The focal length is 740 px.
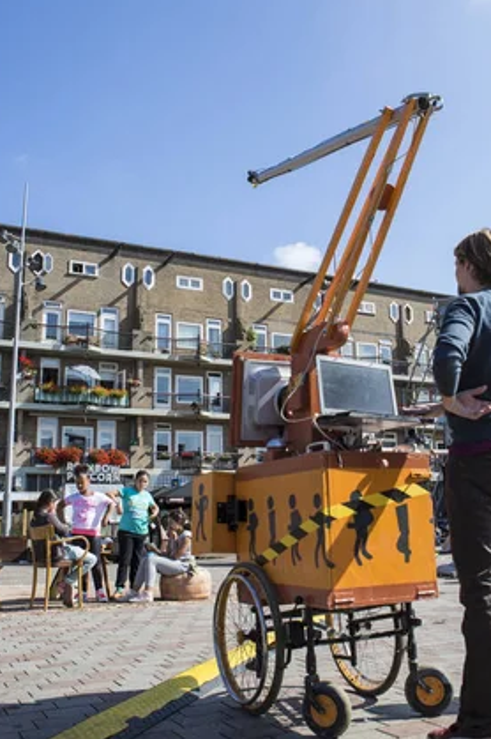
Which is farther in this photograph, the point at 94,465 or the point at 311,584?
the point at 94,465

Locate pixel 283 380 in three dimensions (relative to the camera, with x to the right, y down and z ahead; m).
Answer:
(0.25, 0.07, 4.78)

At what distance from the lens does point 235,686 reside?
4.08 meters

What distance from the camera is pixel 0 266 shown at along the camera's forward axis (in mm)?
38894

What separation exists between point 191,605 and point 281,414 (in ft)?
19.8

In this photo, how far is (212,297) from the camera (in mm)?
42985

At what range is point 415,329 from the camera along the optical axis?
48.1 metres

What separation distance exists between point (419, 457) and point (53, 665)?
3.52 m

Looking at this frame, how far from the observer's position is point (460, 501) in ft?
10.4

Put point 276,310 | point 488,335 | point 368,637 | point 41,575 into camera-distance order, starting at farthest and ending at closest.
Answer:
point 276,310 → point 41,575 → point 368,637 → point 488,335

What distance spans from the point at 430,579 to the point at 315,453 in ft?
2.92

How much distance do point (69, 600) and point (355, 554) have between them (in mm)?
7092

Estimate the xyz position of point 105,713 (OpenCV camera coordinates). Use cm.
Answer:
(-76, 187, 412)

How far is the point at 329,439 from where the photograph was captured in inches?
157

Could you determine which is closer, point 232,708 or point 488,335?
point 488,335

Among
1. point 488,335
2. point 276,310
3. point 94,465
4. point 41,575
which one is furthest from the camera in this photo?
point 276,310

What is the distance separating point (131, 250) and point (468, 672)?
3991 cm

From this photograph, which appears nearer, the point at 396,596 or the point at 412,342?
the point at 396,596

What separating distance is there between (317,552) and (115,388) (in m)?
37.5

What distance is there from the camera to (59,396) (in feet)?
125

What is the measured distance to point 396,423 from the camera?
388cm

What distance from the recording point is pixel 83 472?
10.4 metres

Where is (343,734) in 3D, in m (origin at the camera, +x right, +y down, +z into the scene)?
(0.46, 1.71, 3.50)
